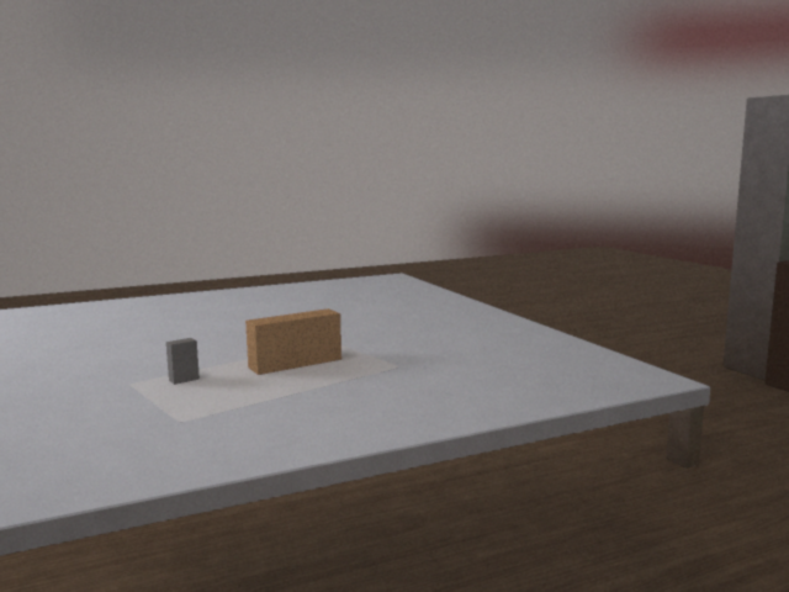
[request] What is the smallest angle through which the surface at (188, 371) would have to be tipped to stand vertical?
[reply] Around 0 degrees.
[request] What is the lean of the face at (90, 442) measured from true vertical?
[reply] Around 90 degrees.
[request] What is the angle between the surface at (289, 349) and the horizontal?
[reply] Around 90 degrees.
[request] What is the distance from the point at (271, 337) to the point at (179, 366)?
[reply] Around 15 cm.
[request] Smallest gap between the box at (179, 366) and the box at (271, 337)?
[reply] Around 8 cm.
